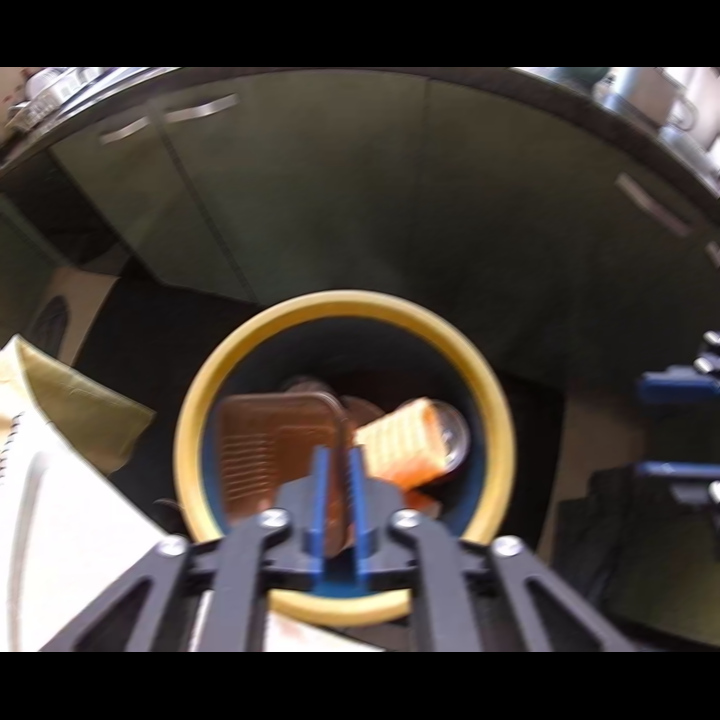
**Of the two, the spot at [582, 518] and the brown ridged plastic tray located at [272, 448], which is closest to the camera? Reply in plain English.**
The brown ridged plastic tray located at [272, 448], by the look of it.

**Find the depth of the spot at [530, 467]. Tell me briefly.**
Estimated at 77.6 cm.

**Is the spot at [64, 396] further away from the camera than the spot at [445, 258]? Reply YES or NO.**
NO

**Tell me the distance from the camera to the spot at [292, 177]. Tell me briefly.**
42.0 cm from the camera.

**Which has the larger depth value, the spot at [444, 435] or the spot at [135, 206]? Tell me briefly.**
The spot at [135, 206] is the farther one.

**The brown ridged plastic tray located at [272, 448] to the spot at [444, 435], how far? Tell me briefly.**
Roughly 13.7 cm in a straight line.

